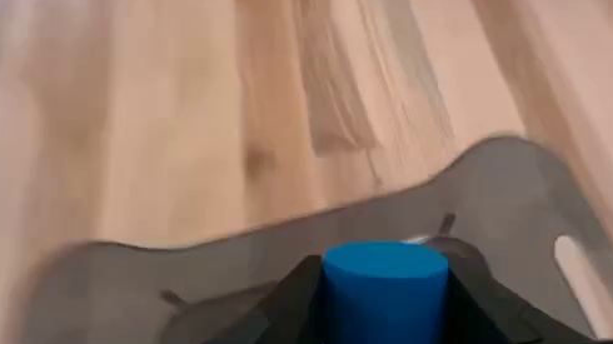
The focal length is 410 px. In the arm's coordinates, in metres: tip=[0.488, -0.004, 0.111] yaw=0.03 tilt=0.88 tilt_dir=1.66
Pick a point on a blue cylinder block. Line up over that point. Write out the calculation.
Blue cylinder block: at (384, 315)
Spot straight below the gripper: (372, 273)
Gap right in the image ≈ 0.002 m
Gap up in the image ≈ -0.016 m
Image right, in the arm's axes = (cos(yaw), sin(yaw)) = (cos(0.03), sin(0.03)) = (1.000, 0.030)
Image up, in the arm's axes = (-sin(yaw), cos(yaw)) = (-0.030, 1.000)
Move = gap right × image right + gap up × image up = 0.002 × (1.000, 0.030) + (-0.016) × (-0.030, 1.000) = (0.002, -0.016) m
Goal = tip + move = (0.488, -0.004) + (0.002, -0.016) = (0.490, -0.020) m
Distance to move = √(0.002² + (-0.016)²) = 0.016 m
Already lined up (within 0.02 m)? 0.016 < 0.02, so yes
